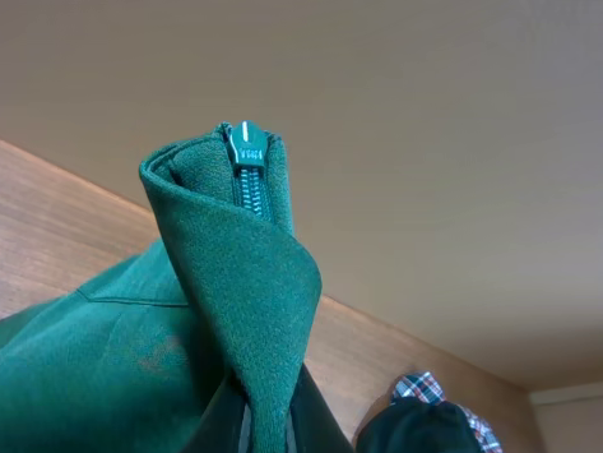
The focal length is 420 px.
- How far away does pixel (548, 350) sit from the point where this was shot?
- 88.4 cm
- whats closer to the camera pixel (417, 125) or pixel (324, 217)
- Pixel (417, 125)
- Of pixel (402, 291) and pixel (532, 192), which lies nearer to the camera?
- Pixel (532, 192)
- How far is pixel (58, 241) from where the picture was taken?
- 52.2 cm
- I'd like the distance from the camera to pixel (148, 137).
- 53.3 cm
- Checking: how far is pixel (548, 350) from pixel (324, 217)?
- 60.4 cm
